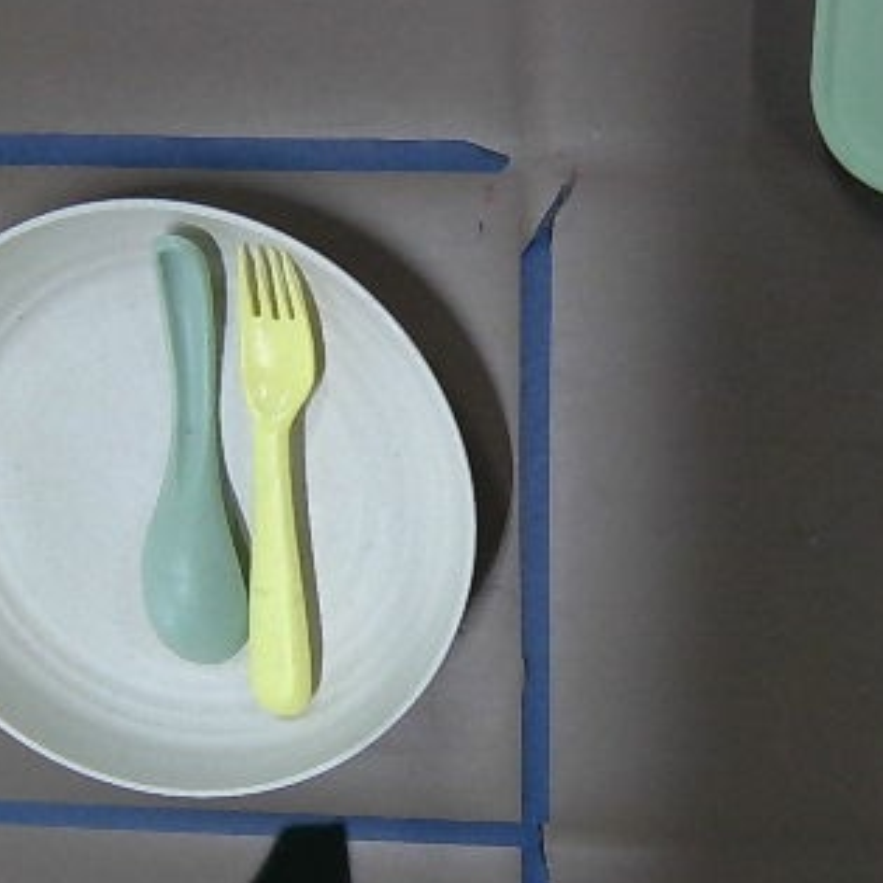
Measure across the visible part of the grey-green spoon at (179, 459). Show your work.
Real span ≈ 14.4 cm
Edges: (156, 252), (202, 659)
Apparent span = sqrt((202 - 156)^2 + (659 - 252)^2) = 410 px
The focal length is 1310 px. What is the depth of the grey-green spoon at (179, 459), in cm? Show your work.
Depth = focal length * real span / apparent span = 1310 * 14.4 / 410 = 46.0 cm
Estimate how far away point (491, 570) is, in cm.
45.6
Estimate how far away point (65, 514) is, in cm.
45.7
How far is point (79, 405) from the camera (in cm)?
44.5
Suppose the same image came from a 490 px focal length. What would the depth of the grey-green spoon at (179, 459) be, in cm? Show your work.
Depth = focal length * real span / apparent span = 490 * 14.4 / 410 = 17.2 cm
